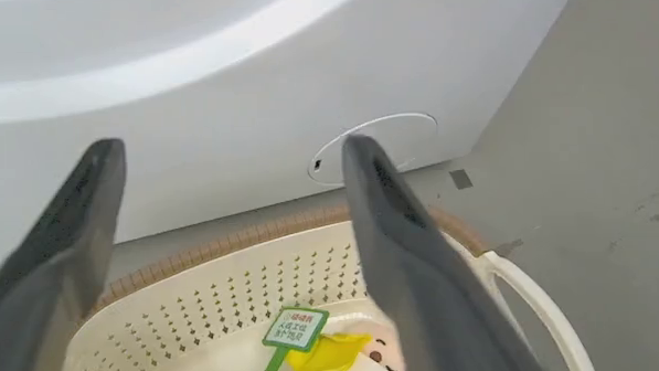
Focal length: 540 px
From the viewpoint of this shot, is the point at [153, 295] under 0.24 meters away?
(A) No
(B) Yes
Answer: (A)
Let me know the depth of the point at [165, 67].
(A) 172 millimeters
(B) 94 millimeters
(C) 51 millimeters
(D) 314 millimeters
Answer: (D)
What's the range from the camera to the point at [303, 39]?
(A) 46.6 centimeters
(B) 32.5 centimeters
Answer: (B)
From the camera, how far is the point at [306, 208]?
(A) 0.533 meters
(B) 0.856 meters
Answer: (A)
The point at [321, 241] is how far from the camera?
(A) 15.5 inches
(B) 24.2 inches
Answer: (A)
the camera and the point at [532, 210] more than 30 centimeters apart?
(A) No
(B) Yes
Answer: (B)
